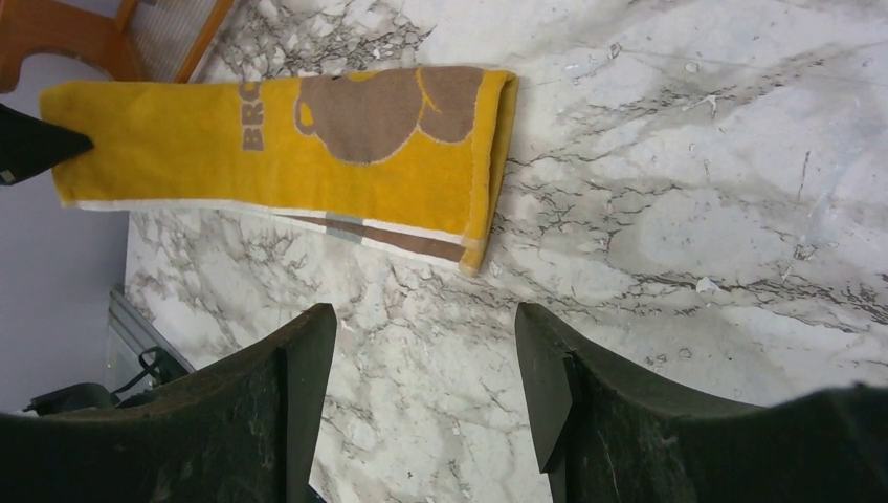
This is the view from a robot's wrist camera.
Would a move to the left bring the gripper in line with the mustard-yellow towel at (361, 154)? Yes.
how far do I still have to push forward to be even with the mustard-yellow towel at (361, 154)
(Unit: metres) It's 0.205 metres.
